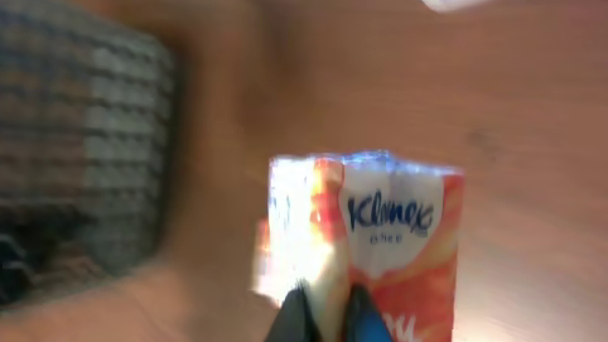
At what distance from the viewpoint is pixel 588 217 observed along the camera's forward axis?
27.7cm

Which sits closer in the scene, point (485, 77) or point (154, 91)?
point (485, 77)

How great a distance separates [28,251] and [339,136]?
35.9 centimetres

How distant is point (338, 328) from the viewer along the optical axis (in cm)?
8.4

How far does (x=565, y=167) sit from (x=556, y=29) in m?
0.103

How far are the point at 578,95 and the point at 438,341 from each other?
0.259 meters

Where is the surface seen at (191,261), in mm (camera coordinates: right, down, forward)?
(-157, 127, 580)

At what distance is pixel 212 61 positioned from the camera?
564mm

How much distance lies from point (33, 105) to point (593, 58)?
0.519 meters

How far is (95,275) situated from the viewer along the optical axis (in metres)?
0.529

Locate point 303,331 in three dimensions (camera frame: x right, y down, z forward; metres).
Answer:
(0.000, 0.028, 0.071)

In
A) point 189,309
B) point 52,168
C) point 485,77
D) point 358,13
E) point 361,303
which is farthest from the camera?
point 189,309

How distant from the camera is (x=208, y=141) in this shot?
22.15 inches

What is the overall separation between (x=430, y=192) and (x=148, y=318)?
25.78 inches

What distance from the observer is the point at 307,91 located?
17.73 inches

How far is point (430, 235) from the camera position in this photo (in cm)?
10.1

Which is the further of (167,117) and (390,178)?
(167,117)

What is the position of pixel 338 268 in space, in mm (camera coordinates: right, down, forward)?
(7, 20, 86)

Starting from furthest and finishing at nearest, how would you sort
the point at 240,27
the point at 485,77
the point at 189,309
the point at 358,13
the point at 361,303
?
the point at 189,309 > the point at 240,27 > the point at 358,13 > the point at 485,77 > the point at 361,303

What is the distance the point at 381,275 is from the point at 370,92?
323 millimetres

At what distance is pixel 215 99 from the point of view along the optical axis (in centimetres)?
55.6

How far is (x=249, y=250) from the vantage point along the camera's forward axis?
50.2 cm

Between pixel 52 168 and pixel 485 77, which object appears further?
pixel 52 168
